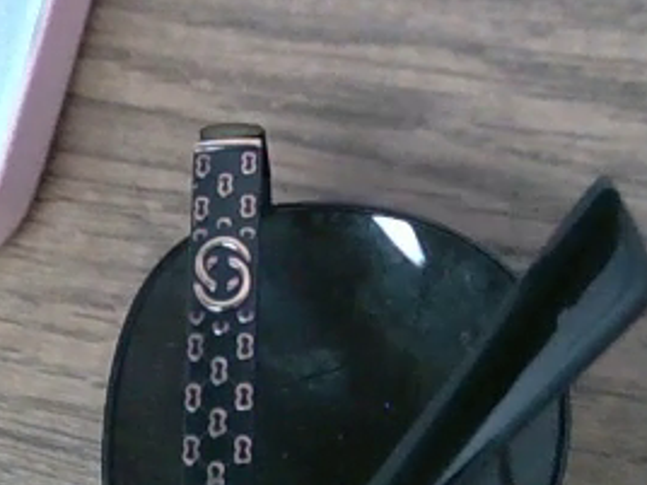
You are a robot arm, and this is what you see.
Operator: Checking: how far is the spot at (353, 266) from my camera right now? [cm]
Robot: 11.8 centimetres
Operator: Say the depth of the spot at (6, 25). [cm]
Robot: 15.3 centimetres
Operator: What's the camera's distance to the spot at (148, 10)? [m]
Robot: 0.158 metres
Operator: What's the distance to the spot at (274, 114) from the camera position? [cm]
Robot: 14.9 centimetres
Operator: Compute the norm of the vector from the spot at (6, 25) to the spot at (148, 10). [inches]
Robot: 1.0 inches
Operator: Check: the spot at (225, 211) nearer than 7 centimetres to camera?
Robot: no
